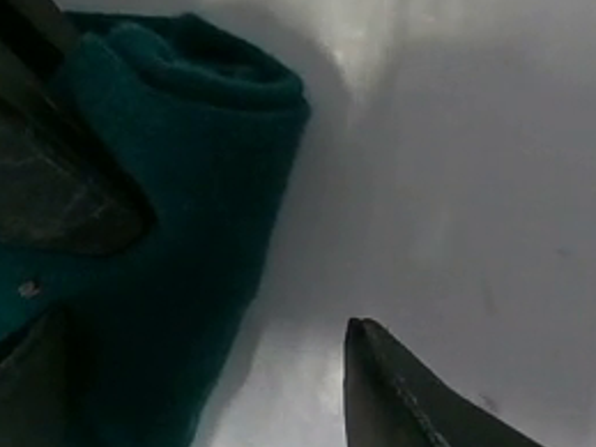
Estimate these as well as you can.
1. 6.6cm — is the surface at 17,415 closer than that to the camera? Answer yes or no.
no
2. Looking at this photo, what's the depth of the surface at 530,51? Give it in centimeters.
13.9cm
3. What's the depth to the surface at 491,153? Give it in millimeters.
145mm
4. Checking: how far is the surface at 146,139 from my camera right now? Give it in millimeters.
132mm
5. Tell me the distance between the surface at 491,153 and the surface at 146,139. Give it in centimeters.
5.5cm
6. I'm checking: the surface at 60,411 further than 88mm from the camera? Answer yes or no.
yes
